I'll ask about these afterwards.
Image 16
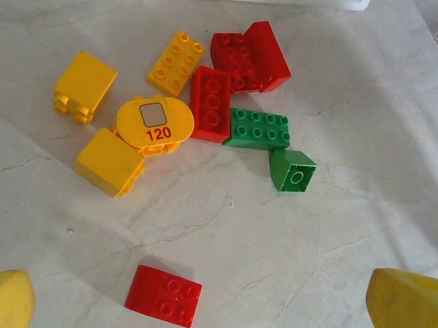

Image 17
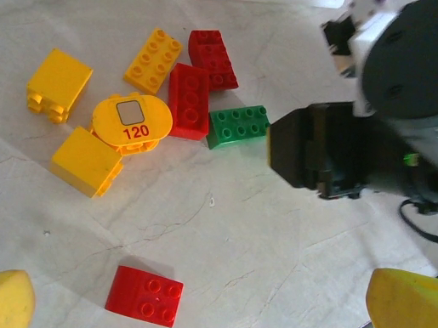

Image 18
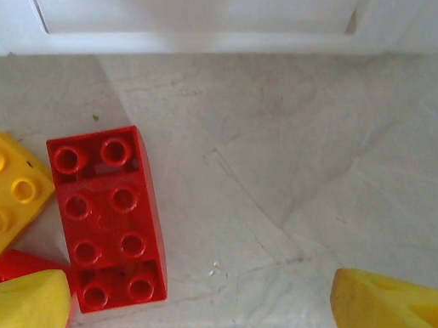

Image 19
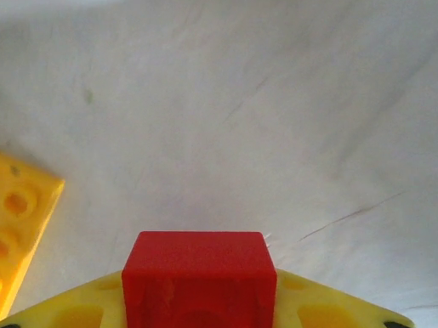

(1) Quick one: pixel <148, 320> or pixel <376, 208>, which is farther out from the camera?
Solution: pixel <376, 208>
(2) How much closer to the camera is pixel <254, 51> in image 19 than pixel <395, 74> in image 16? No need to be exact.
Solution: 363 mm
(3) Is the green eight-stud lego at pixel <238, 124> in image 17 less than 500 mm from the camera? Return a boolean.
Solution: true
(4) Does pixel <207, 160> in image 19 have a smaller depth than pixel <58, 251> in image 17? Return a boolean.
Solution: true
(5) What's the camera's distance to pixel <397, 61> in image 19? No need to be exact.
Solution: approx. 113 mm
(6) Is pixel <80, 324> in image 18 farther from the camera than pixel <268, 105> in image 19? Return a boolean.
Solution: true
